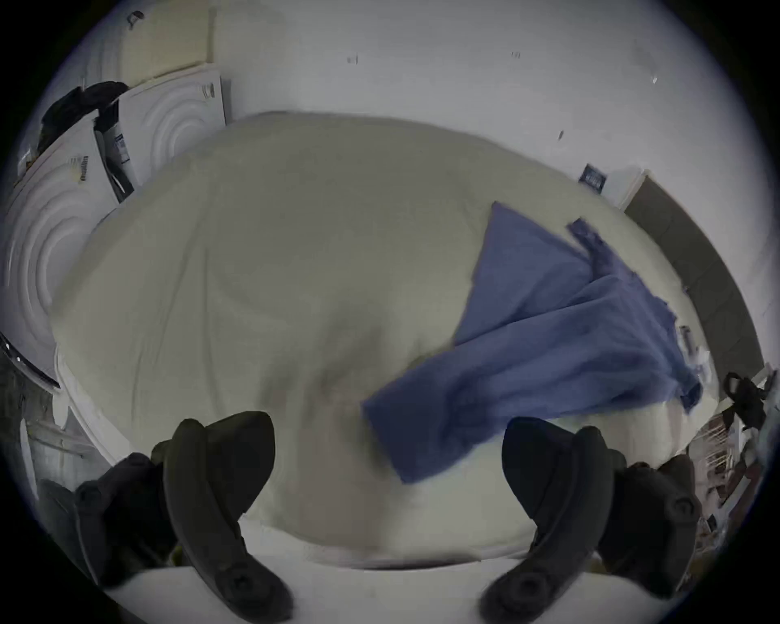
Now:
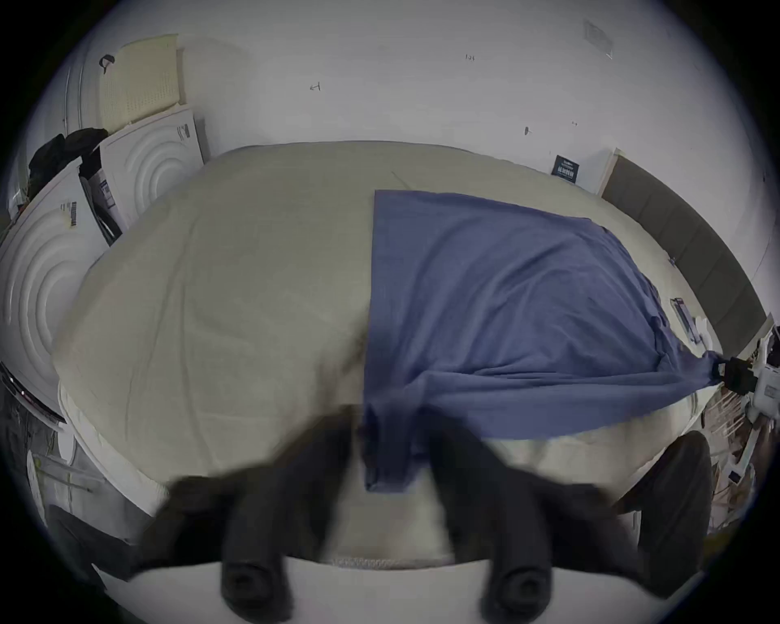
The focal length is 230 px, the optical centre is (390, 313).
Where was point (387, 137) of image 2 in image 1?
[420, 119]
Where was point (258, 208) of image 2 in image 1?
[291, 174]
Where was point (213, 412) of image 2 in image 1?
[238, 395]
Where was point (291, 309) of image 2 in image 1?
[332, 287]
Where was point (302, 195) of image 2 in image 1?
[339, 166]
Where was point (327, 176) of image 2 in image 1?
[363, 150]
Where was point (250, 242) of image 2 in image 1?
[282, 209]
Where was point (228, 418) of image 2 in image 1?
[257, 404]
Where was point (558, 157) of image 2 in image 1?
[588, 166]
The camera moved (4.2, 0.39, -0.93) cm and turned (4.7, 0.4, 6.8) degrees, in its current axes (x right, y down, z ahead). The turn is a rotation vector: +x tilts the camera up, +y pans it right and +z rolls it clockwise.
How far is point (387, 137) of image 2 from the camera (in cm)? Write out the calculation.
In image 1: (420, 119)
Lens distortion: too large to triangulate
Depth by eye ≈ 83.8 cm
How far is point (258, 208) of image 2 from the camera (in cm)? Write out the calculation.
In image 1: (291, 174)
Lens distortion: too large to triangulate
Depth by eye ≈ 34.2 cm
